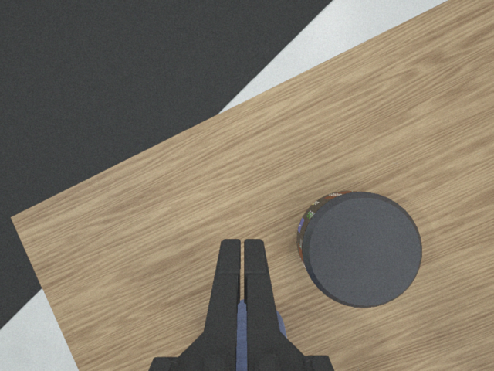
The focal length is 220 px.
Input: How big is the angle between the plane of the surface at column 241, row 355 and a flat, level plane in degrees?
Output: about 89 degrees
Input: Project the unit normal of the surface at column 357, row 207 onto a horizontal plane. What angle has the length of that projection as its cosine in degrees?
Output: about 90 degrees
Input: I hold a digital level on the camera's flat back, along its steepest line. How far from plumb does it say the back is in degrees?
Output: about 86 degrees
